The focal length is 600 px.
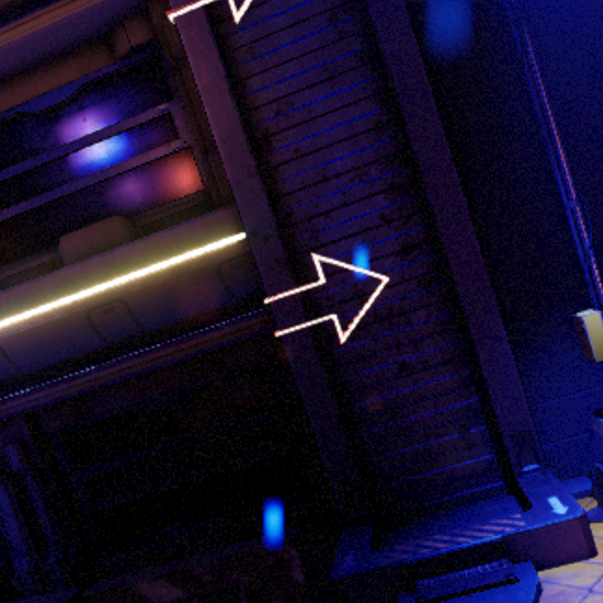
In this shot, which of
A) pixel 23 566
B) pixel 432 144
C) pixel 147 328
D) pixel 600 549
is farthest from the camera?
pixel 23 566

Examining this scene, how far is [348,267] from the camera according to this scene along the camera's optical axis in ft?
23.0

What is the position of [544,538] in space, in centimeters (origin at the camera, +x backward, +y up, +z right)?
(-524, -222, 227)

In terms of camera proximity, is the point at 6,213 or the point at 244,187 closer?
the point at 244,187

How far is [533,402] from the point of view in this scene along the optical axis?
7.05 m

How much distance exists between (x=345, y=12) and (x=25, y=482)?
793 centimetres

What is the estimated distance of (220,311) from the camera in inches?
322

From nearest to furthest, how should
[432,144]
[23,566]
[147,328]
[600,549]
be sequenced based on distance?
1. [600,549]
2. [432,144]
3. [147,328]
4. [23,566]

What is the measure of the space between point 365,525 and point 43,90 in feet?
25.1

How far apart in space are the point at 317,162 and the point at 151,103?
3217 mm

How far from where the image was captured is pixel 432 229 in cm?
708

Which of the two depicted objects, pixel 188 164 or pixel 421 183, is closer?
pixel 421 183

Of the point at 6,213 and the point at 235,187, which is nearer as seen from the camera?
the point at 235,187

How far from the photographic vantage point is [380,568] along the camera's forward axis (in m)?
5.49

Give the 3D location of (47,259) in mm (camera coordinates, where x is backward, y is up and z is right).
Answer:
(-9157, 567, -3759)

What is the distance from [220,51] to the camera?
7.29 m

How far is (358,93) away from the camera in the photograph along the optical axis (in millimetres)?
7239

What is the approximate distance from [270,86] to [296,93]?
0.33 m

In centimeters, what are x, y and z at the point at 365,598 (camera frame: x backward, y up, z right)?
(-552, -292, 63)

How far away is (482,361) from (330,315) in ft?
6.07

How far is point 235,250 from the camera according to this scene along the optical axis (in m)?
7.65

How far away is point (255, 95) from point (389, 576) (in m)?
5.60

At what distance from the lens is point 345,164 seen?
7.26 m
